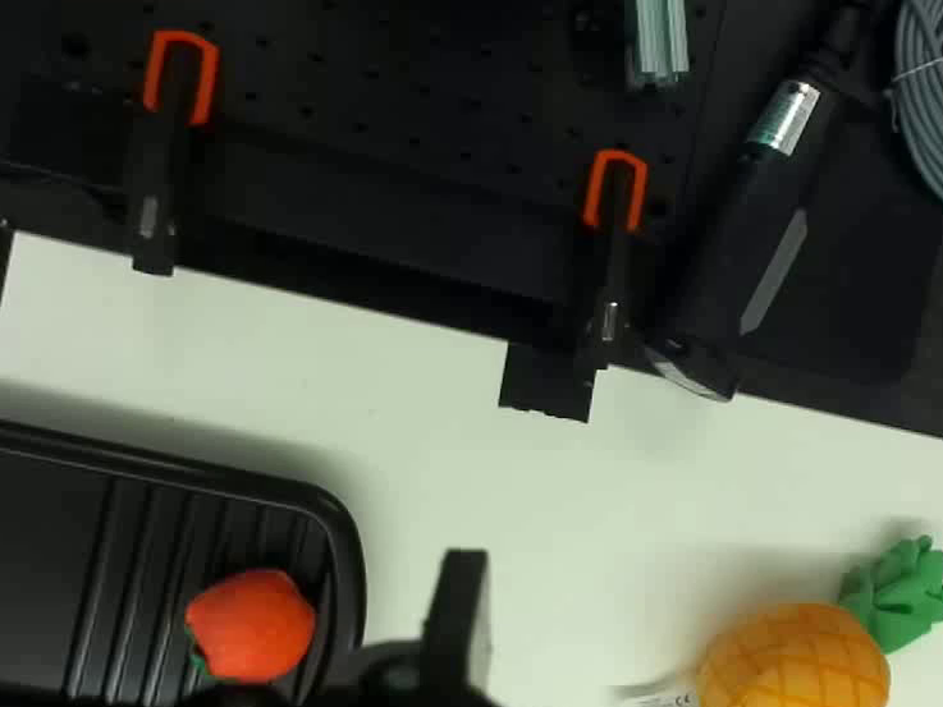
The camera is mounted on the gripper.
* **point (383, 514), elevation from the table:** 0.0 centimeters
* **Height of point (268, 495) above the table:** 2.7 centimeters
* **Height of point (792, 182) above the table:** 2.3 centimeters
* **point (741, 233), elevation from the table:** 2.5 centimeters
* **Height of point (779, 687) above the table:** 7.6 centimeters
